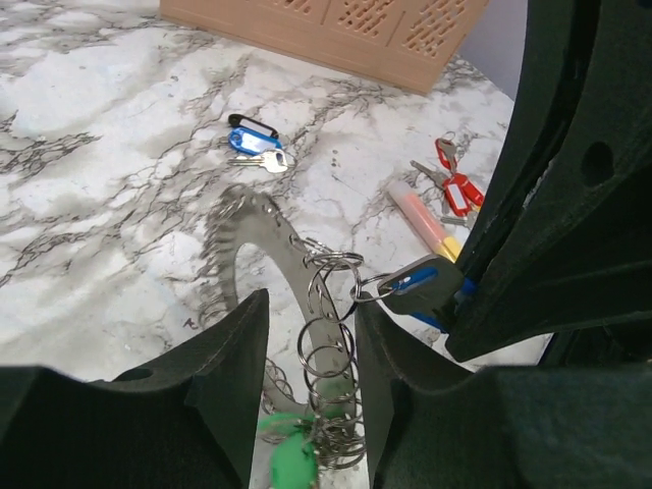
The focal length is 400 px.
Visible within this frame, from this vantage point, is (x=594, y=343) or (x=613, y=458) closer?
(x=613, y=458)

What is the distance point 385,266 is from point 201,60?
27.7cm

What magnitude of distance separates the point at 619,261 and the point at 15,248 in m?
0.307

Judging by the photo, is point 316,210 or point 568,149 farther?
point 316,210

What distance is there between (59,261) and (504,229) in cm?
26.1

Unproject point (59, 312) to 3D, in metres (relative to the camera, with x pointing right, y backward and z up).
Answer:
(-0.161, -0.236, -0.037)

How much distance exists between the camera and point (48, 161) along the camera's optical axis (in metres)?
0.283

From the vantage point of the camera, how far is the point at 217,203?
0.317 metres

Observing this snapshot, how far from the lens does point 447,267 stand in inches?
4.68

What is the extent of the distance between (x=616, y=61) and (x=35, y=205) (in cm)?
31.4

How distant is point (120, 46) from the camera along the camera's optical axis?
1.211 ft

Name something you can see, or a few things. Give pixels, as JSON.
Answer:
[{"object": "flat grey metal keyring", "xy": [255, 219]}]

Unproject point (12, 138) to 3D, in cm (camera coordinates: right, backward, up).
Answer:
(-22.7, -28.3, 8.0)

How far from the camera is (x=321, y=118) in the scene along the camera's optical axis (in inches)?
16.57

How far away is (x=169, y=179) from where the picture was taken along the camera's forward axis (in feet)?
1.026

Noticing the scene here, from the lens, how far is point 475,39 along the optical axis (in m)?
0.626

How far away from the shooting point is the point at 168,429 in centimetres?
5.6

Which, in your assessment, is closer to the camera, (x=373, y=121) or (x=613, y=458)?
(x=613, y=458)
